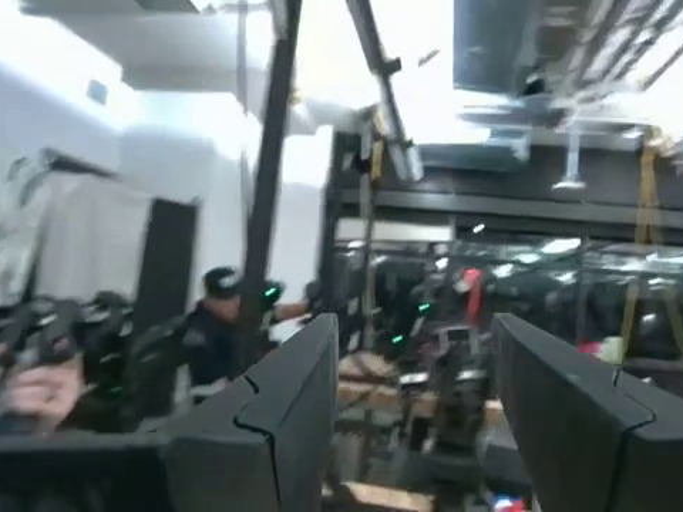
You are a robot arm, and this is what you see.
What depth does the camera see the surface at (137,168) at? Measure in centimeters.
388.7 cm

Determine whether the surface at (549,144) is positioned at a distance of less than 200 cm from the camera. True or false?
false

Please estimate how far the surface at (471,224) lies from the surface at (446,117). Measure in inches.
44.7 in

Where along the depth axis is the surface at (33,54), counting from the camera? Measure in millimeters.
3180 mm

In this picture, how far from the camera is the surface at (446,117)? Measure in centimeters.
363.6 cm

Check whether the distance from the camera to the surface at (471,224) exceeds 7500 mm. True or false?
false

